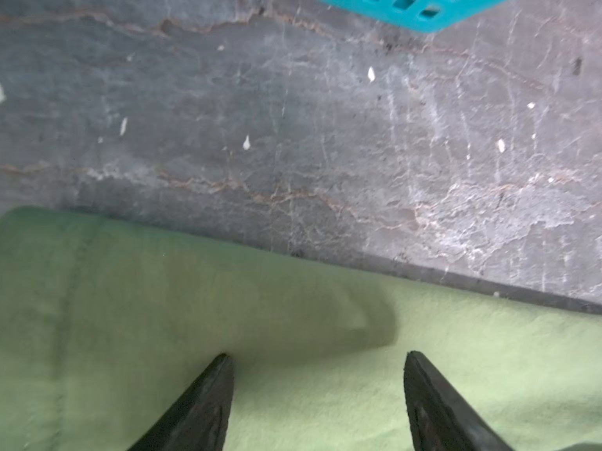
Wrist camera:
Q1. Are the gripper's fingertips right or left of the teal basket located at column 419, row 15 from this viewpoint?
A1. Left.

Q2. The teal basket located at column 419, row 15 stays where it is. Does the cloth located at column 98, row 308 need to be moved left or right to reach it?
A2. Right.

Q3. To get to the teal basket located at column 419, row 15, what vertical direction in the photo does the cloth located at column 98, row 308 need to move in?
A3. Up.

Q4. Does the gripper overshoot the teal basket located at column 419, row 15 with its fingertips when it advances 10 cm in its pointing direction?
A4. Yes.

